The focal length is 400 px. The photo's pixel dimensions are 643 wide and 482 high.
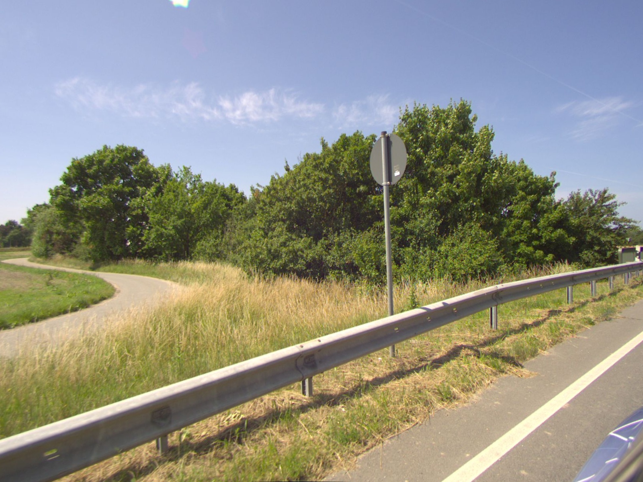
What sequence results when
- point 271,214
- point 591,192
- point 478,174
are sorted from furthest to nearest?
point 591,192, point 271,214, point 478,174

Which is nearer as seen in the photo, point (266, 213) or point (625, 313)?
point (625, 313)

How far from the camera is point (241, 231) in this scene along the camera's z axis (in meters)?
29.0

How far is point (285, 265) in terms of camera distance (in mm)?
16453

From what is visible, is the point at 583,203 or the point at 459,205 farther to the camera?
the point at 583,203

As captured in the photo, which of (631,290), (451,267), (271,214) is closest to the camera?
(631,290)

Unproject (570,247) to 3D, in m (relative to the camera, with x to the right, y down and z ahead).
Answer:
(16.77, 0.43, 27.85)

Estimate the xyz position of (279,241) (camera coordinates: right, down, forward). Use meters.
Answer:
(-1.89, 0.03, 17.74)

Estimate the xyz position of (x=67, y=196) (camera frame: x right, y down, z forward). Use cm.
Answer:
(-2308, -391, 3513)

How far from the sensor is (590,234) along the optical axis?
2971 cm

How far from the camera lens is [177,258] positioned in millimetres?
33113

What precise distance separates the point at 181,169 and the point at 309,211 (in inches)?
689

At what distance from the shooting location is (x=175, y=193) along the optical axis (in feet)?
112

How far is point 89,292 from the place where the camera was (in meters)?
17.5

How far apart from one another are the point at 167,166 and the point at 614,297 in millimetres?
38386

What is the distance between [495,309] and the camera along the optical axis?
29.0ft

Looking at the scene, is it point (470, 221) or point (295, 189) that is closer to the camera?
point (470, 221)

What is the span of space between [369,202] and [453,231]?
400cm

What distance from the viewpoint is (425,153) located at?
18.8 m

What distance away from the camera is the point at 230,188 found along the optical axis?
5115 centimetres

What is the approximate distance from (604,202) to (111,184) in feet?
132

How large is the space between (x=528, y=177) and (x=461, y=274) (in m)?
18.2

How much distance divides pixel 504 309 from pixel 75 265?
40.9 metres
